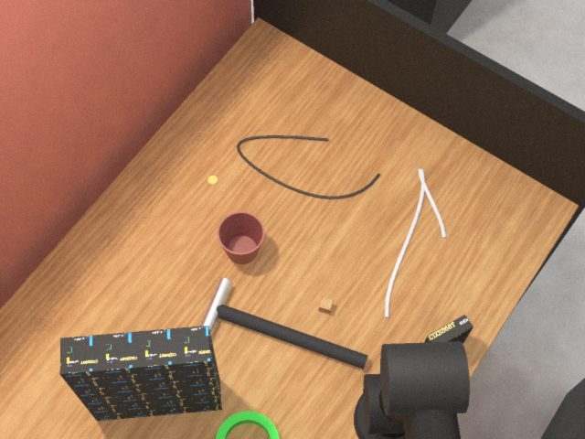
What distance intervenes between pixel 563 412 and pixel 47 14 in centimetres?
162.9

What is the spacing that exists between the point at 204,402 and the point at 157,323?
189mm

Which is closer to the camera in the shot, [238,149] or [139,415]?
[139,415]

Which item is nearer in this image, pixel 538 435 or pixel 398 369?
pixel 398 369

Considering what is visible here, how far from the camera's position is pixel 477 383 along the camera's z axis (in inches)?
98.23

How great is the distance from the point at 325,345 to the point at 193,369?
1.075 ft

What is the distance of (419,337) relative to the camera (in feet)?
5.295

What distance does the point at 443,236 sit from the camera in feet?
5.538

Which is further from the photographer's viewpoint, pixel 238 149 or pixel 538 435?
pixel 538 435

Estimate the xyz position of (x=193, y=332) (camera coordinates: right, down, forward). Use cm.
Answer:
(-14.0, 16.0, 130.9)

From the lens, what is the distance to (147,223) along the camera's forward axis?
169.7 cm

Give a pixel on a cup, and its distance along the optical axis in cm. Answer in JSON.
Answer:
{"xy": [240, 236], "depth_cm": 168.5}

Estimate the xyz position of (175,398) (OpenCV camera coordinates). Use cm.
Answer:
(-18.5, 28.1, 145.6)

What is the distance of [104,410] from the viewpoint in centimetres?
148.2

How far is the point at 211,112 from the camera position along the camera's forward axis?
5.902 feet

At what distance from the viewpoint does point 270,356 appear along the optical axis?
159.5cm

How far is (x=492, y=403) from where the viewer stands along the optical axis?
247.2 centimetres

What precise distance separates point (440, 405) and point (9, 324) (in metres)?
0.816
